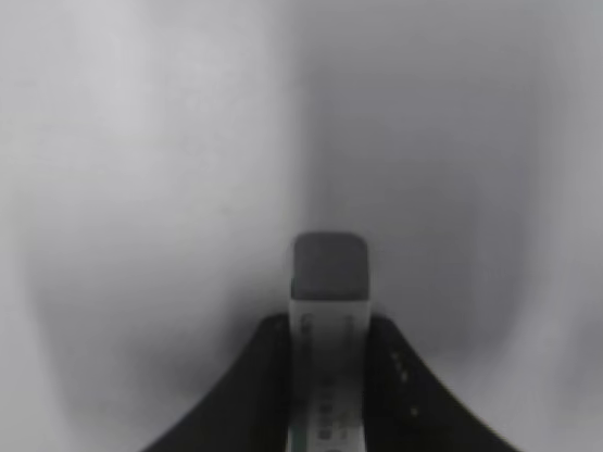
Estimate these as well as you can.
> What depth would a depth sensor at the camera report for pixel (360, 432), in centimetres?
Approximately 12.0 cm
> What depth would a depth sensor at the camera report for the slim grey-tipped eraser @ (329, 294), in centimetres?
Approximately 10.4 cm
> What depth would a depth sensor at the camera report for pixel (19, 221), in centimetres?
Approximately 10.7 cm
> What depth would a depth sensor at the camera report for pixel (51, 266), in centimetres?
Approximately 11.2 cm
